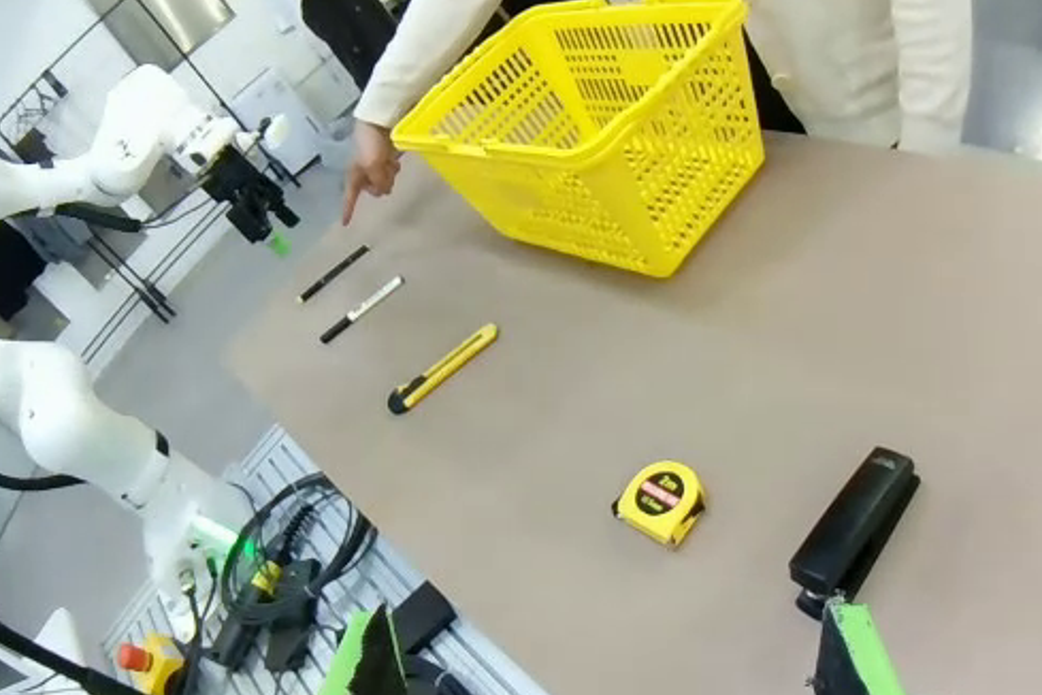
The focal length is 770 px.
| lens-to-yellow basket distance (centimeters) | 60.1 |
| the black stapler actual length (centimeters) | 11.8 |
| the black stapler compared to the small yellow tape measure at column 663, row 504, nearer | black stapler |
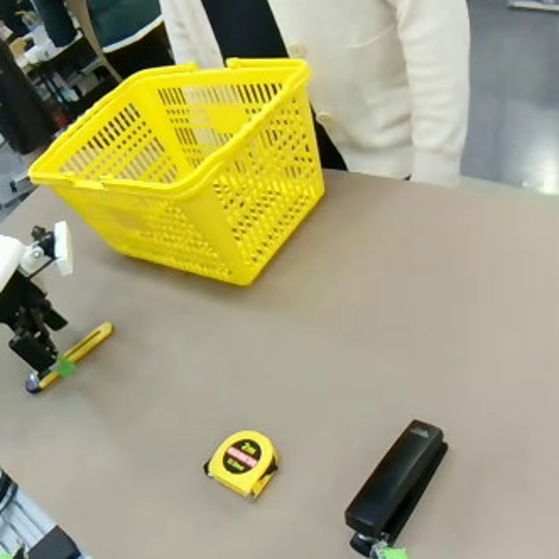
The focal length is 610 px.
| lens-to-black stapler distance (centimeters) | 44.9 |
